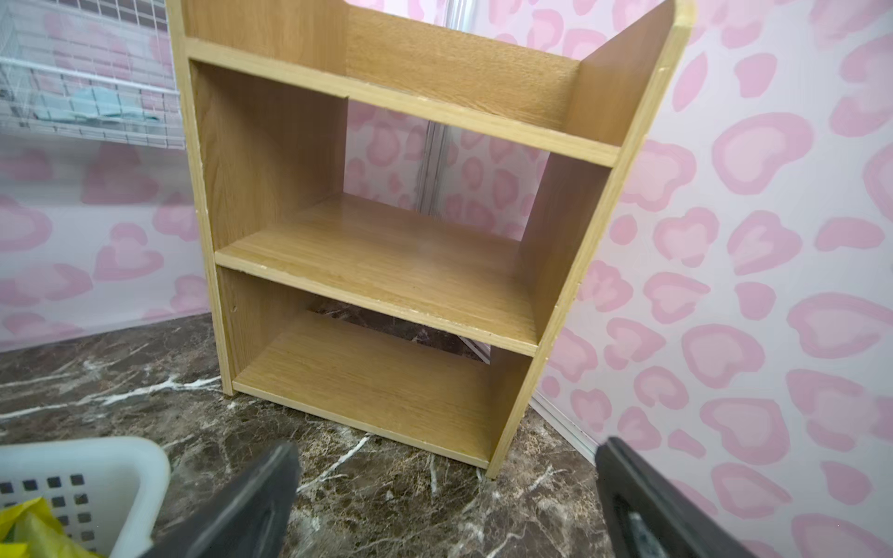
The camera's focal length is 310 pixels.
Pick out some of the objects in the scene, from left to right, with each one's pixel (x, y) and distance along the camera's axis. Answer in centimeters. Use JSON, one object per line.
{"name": "white plastic basket", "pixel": [107, 494], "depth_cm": 19.6}
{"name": "wooden shelf", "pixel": [409, 265], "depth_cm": 34.5}
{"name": "wooden shelf", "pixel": [430, 399], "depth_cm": 39.5}
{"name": "wooden shelf", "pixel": [599, 153], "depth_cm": 20.0}

